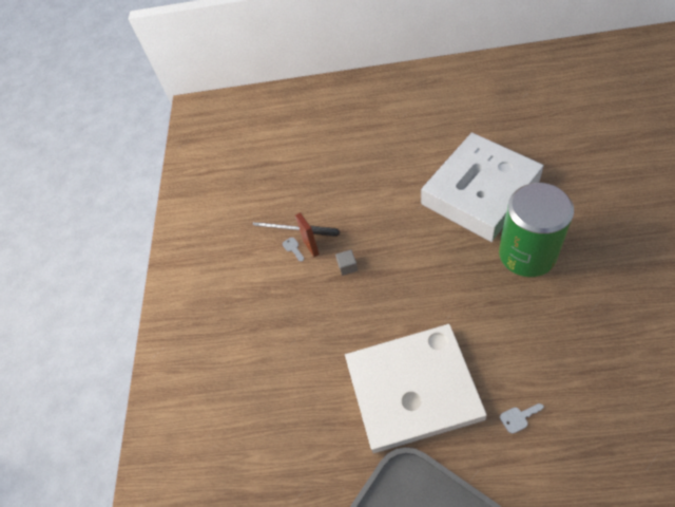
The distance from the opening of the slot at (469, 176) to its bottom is 26 mm.
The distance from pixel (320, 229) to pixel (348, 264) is 81 mm.
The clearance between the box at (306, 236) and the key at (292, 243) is 8 mm.
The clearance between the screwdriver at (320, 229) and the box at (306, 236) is 7 mm.
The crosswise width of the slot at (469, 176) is 15 mm.
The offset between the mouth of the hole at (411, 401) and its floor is 14 mm.
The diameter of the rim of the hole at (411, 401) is 23 mm.
